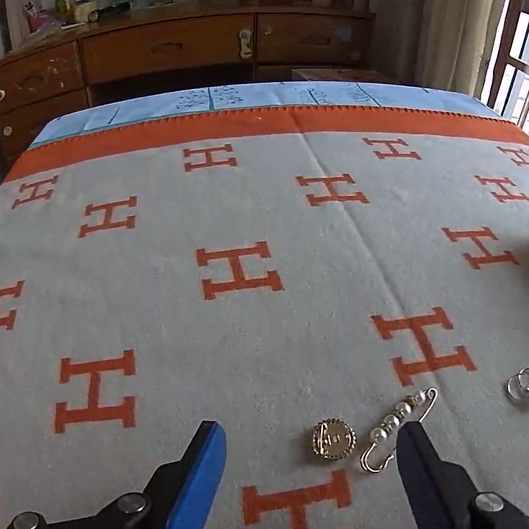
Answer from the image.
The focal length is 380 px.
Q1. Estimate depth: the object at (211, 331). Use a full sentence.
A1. In this image, the depth of the object at (211, 331) is roughly 0.20 meters.

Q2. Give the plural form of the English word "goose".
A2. The plural of "goose" is "geese".

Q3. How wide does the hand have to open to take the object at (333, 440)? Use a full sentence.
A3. The width across the object at (333, 440) works out to 0.02 meters.

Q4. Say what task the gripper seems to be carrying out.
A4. It seems to be getting ready to pick up small pieces of jewellery.

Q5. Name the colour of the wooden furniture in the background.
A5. The wooden furniture is brown.

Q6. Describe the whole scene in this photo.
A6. A gripper with two dark fingers reaches over a pale blanket, where a few small pieces of jewellery are lying. Behind the blanket is a piece of brown wooden furniture with drawers, and a curtain hangs on the right.

